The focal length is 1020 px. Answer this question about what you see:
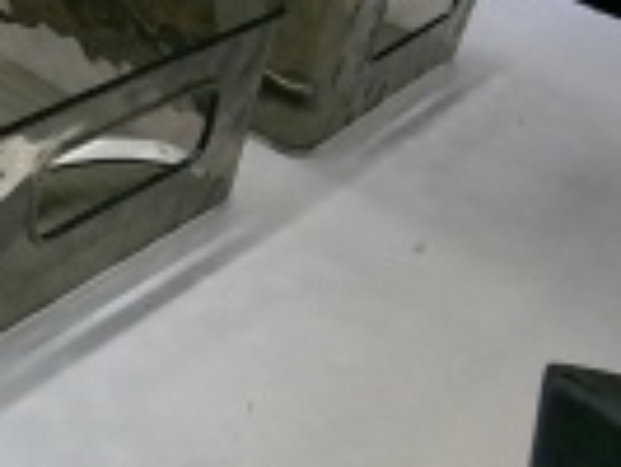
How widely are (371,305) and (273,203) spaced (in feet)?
0.20

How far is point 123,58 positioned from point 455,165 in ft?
0.48

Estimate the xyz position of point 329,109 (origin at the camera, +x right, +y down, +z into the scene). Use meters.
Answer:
(0.005, -0.048, 0.422)

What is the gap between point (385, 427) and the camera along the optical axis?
12.43 inches

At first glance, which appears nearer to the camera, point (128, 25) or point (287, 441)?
point (287, 441)

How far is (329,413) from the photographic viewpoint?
1.030ft

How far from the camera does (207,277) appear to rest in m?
0.35

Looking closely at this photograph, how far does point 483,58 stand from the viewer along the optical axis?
54.5cm

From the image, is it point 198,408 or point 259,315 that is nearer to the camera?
point 198,408

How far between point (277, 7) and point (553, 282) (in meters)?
0.14

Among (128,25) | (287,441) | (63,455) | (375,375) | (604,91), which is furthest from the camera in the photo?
(604,91)

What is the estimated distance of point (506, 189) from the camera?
44.7cm

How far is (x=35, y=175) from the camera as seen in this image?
27.0cm

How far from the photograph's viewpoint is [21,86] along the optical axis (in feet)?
1.37

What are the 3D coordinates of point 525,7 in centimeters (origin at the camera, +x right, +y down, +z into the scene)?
(11.1, -12.1, 61.3)

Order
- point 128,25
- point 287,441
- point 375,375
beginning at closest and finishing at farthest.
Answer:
point 287,441 < point 375,375 < point 128,25

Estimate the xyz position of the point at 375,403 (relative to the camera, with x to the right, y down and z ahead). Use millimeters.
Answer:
(19, 53, 323)

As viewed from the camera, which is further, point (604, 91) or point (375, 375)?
point (604, 91)

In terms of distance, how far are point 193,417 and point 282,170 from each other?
0.15 m

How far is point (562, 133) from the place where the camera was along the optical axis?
499 mm

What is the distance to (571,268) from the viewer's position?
0.41m

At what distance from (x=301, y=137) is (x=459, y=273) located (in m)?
0.09

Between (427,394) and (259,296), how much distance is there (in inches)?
2.50
